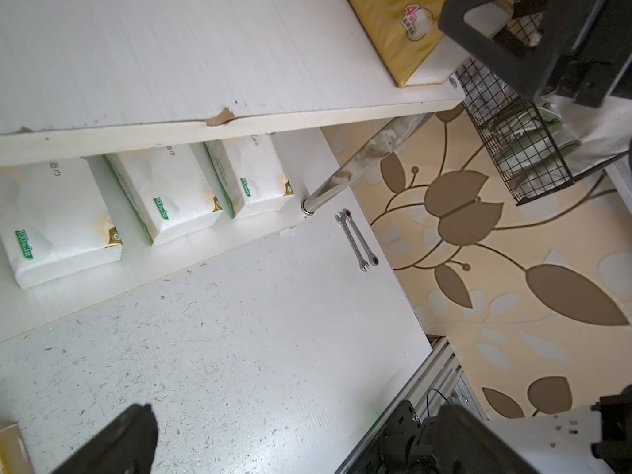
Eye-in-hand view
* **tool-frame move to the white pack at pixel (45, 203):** Left by 23.6 cm, up by 0.1 cm, forward by 20.6 cm
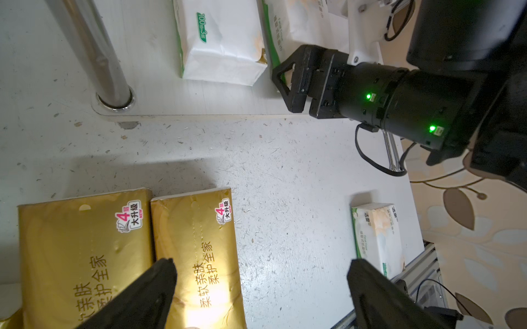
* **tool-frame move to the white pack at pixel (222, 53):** Left by 4.0 cm, up by 9.8 cm, forward by 14.6 cm
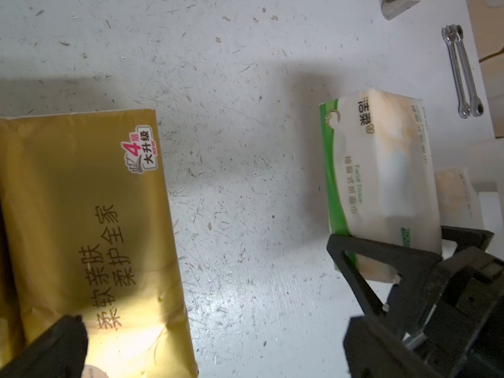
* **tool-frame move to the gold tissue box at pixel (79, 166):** Left by 7.0 cm, up by 2.7 cm, forward by 6.5 cm
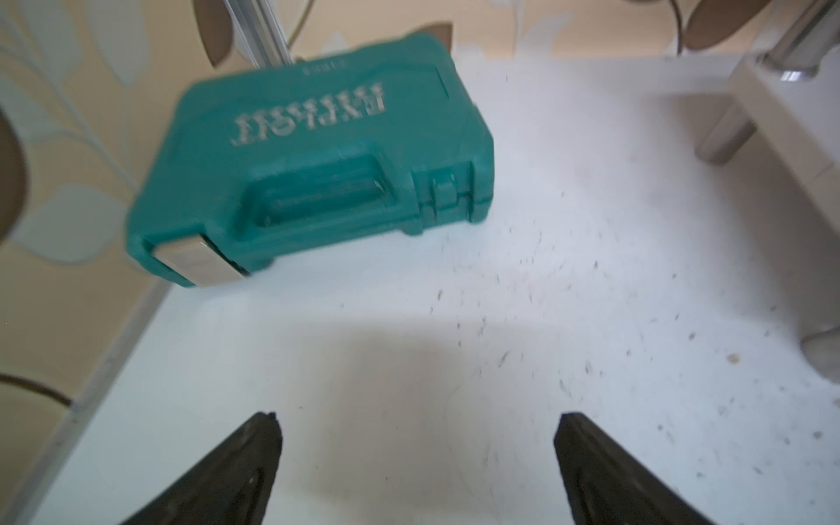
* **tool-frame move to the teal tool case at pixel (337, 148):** Left by 5.6 cm, up by 6.3 cm, forward by 14.9 cm
